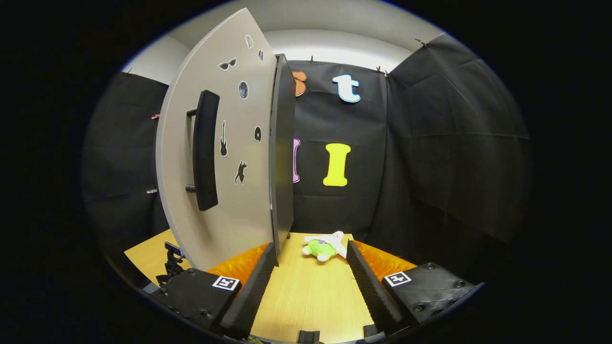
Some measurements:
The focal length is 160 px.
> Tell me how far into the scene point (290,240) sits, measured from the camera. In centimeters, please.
Approximately 75.8 cm.
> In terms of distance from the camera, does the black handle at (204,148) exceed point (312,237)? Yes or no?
No.
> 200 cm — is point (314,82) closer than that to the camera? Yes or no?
Yes.
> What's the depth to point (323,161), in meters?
Point (323,161) sits about 0.950 m away.
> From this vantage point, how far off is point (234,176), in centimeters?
Around 24.0 cm.
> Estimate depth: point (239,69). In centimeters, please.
The camera is 19.1 cm from point (239,69).
